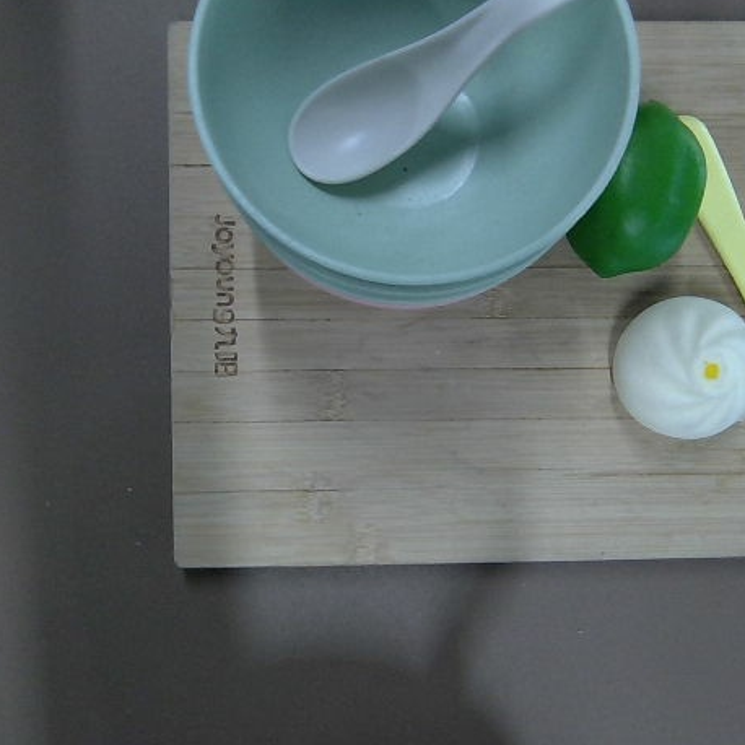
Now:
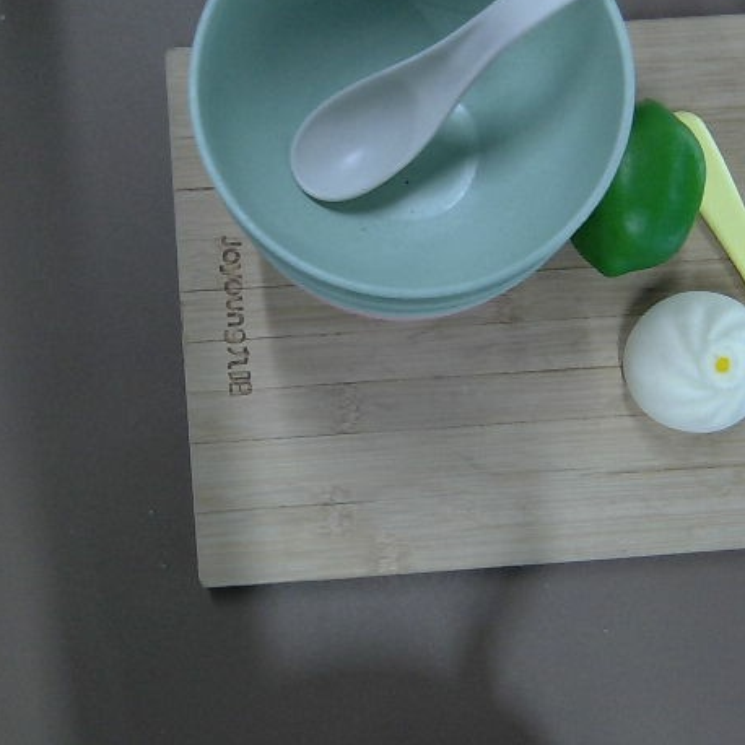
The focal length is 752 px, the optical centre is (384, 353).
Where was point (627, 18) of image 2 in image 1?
[637, 18]
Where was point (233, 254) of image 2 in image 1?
[226, 233]
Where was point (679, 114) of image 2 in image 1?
[682, 118]
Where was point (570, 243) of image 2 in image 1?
[566, 240]
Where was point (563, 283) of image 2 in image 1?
[557, 282]
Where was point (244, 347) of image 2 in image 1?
[232, 328]
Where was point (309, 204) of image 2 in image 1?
[306, 185]
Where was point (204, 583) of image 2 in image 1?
[179, 563]
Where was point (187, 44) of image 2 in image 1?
[189, 18]
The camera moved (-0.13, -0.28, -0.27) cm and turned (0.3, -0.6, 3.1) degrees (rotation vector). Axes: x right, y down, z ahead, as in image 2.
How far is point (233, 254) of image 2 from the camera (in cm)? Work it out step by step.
Same point in image 1: (226, 233)
Lens distortion: small
Without the rotation = (226, 233) rotated by (-0.3, 0.6, -3.1) degrees = (228, 246)
Parallax in y = 246 - 254 = -8 px, too small to triangulate
Estimated depth ≈ 32.9 cm
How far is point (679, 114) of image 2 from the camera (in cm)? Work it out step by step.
Same point in image 1: (682, 118)
Lens distortion: small
Without the rotation = (682, 118) rotated by (-0.3, 0.6, -3.1) degrees = (678, 105)
Parallax in y = 105 - 114 = -9 px, too small to triangulate
Estimated depth ≈ 33.3 cm
